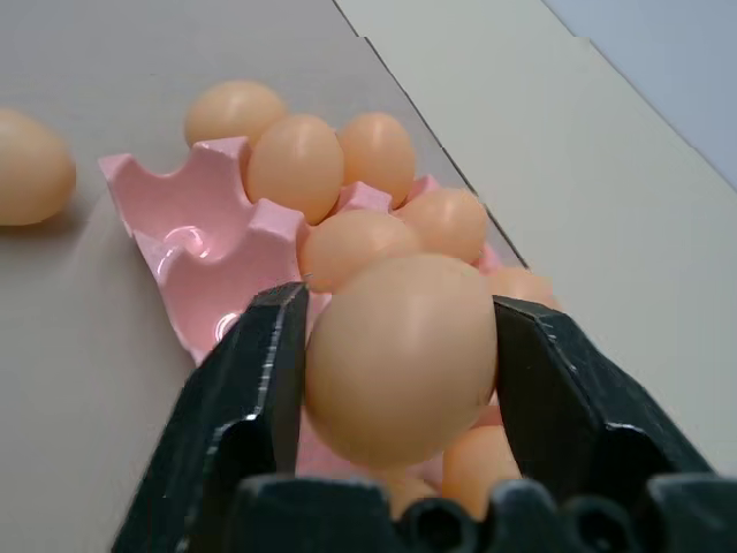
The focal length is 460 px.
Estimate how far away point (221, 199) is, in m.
0.183
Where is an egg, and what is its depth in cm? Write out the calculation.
Pixel: (402, 361)
Opposite edges: (401, 258), (401, 467)
Size in the image = 467 - 258 = 209 px
Real size ≈ 4.0 cm
Distance from the camera = focal length · real size / size in the image = 460 · 4.0 / 209 = 8.8 cm
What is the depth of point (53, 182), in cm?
15.1
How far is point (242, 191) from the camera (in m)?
0.185
